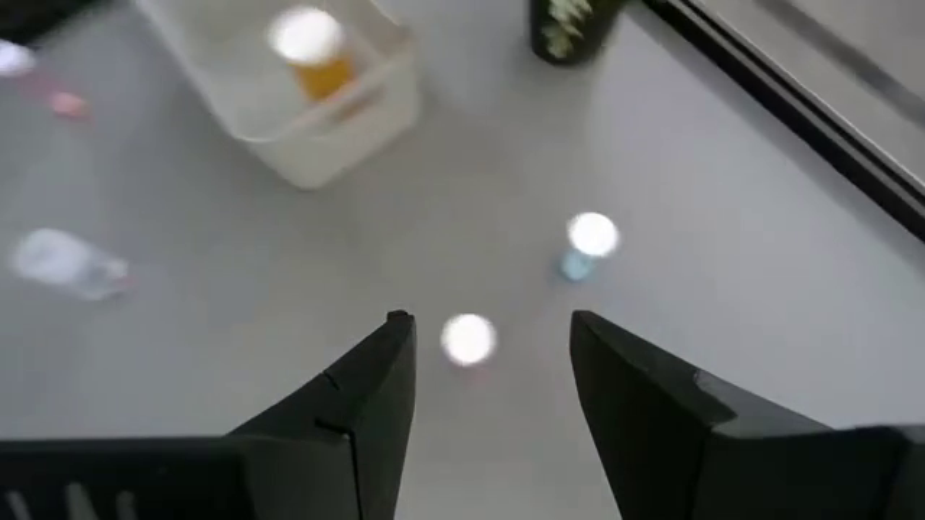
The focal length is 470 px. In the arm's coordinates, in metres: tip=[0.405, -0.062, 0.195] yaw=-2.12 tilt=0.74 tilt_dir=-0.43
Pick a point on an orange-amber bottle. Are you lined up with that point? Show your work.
Orange-amber bottle: pixel (312, 58)
Where the gripper would land if lowered straight down: (511, 397)
Offset right in the image ≈ -0.124 m
Offset up in the image ≈ 0.212 m
Image right, in the arm's axes = (cos(yaw), sin(yaw)) = (cos(-2.12), sin(-2.12)) = (-0.522, -0.853)
Image up, in the arm's axes = (-sin(yaw), cos(yaw)) = (0.853, -0.522)
Move = offset right · image right + offset up · image up = -0.124 · (-0.522, -0.853) + 0.212 · (0.853, -0.522) = (0.246, -0.005) m
Goal = tip + move = (0.405, -0.062) + (0.246, -0.005) = (0.651, -0.067) m
Distance to move = √(0.246² + (-0.005)²) = 0.246 m
Lined up (within 0.02 m)? 0.246 ≥ 0.02, so no
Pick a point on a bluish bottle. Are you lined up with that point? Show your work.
Bluish bottle: pixel (587, 241)
Where the gripper would land if lowered straight down: (511, 397)
Offset right in the image ≈ 0.045 m
Offset up in the image ≈ 0.078 m
Image right, in the arm's axes = (cos(yaw), sin(yaw)) = (cos(-2.12), sin(-2.12)) = (-0.522, -0.853)
Image up, in the arm's axes = (-sin(yaw), cos(yaw)) = (0.853, -0.522)
Move = offset right · image right + offset up · image up = 0.045 · (-0.522, -0.853) + 0.078 · (0.853, -0.522) = (0.043, -0.079) m
Goal = tip + move = (0.405, -0.062) + (0.043, -0.079) = (0.448, -0.141) m
Distance to move = √(0.043² + (-0.079)²) = 0.090 m
Lined up (within 0.02 m)? 0.090 ≥ 0.02, so no
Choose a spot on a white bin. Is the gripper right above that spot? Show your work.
White bin: pixel (340, 145)
Where the gripper would land if lowered straight down: (511, 397)
Offset right in the image ≈ -0.111 m
Offset up in the image ≈ 0.164 m
Image right, in the arm's axes = (cos(yaw), sin(yaw)) = (cos(-2.12), sin(-2.12)) = (-0.522, -0.853)
Image up, in the arm's axes = (-sin(yaw), cos(yaw)) = (0.853, -0.522)
Move = offset right · image right + offset up · image up = -0.111 · (-0.522, -0.853) + 0.164 · (0.853, -0.522) = (0.198, 0.009) m
Goal = tip + move = (0.405, -0.062) + (0.198, 0.009) = (0.603, -0.053) m
Distance to move = √(0.198² + 0.009²) = 0.198 m
Lined up (within 0.02 m)? 0.198 ≥ 0.02, so no
